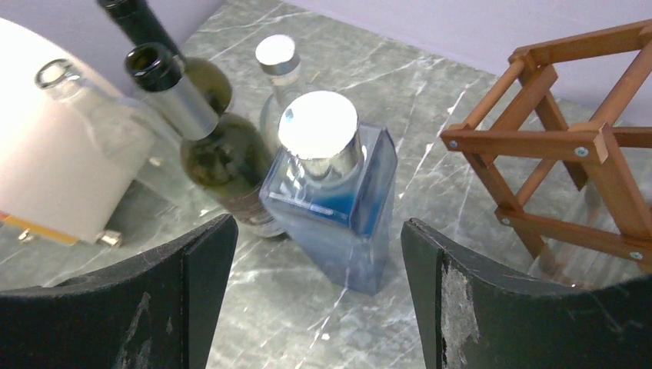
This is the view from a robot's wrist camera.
Prompt: With the camera looking straight north, which compass direction, west or east, leads from the silver cap at pixel [317, 124] toward the wine bottle at pixel [143, 24]?
(A) west (B) east
Response: A

Prompt: Suppose you skip the wine bottle at pixel [143, 24] except when it is nearer the camera than the silver cap at pixel [317, 124]. Do you skip the wine bottle at pixel [143, 24]?
(A) no (B) yes
Response: B

Prompt: When rendering a z-buffer whose values increase with distance from the camera, which has the larger value, the wine bottle at pixel [143, 24] or the silver cap at pixel [317, 124]?
(A) the silver cap (B) the wine bottle
Response: B

Prompt: If a pan meant to centre the wine bottle at pixel [143, 24] went the right way but far too far, which edge of the view would the wine bottle at pixel [143, 24] drift toward, left or right?
(A) right (B) left
Response: A

